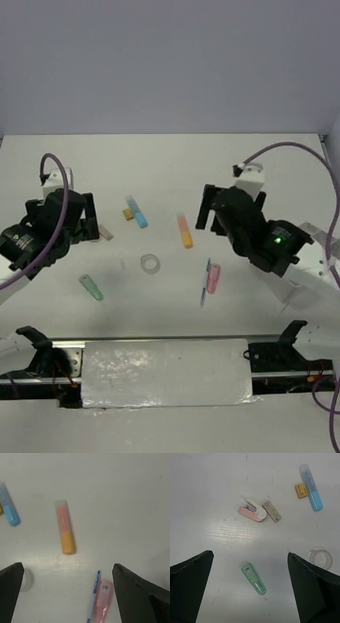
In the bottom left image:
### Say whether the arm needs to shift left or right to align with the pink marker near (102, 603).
right

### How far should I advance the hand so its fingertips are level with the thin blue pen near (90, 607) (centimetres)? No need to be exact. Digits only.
5

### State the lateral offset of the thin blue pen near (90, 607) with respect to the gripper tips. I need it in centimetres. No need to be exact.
4 to the right

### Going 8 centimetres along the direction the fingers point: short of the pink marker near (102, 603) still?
no

